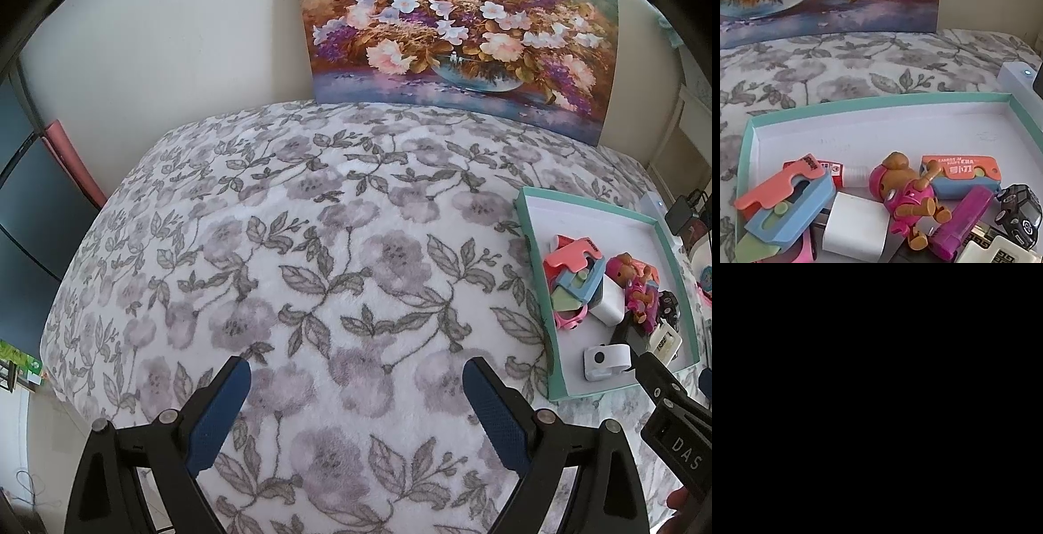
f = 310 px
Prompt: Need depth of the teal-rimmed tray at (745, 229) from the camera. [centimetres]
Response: 20.5cm

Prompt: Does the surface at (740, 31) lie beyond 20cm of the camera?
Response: yep

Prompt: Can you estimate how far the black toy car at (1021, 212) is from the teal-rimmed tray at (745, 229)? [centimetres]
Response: 20.4cm

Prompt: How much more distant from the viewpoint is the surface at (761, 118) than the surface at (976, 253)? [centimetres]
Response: 10.0cm

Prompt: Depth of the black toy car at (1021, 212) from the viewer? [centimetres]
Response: 20.2cm

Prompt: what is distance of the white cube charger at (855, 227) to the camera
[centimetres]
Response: 20.2cm

